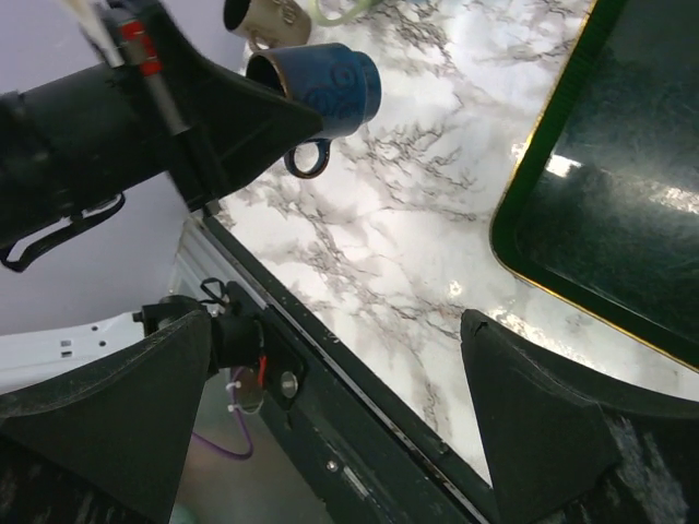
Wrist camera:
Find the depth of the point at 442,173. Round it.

14 in

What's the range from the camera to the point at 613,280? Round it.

10 in

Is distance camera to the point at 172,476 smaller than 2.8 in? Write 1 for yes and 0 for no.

0

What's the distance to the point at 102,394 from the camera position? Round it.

3 in

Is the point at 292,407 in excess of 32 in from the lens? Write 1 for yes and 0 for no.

0

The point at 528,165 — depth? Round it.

12 in

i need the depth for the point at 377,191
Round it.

16 in

